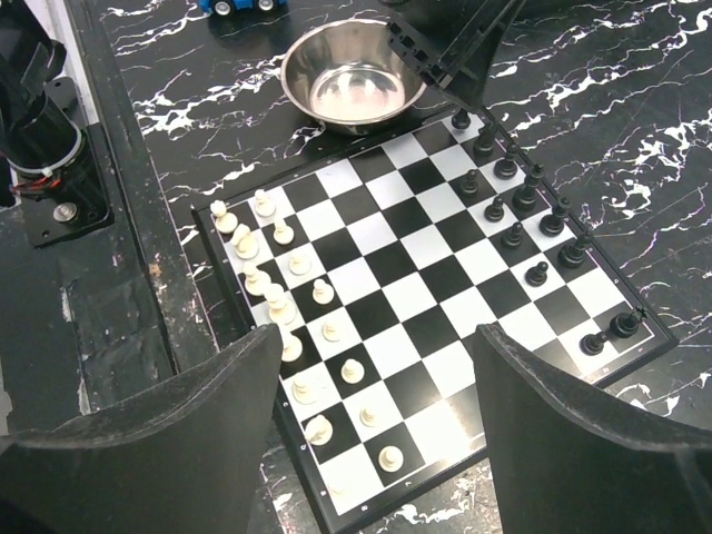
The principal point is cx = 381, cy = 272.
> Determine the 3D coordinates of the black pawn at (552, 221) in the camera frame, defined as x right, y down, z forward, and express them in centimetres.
(13.8, -4.0, 38.7)
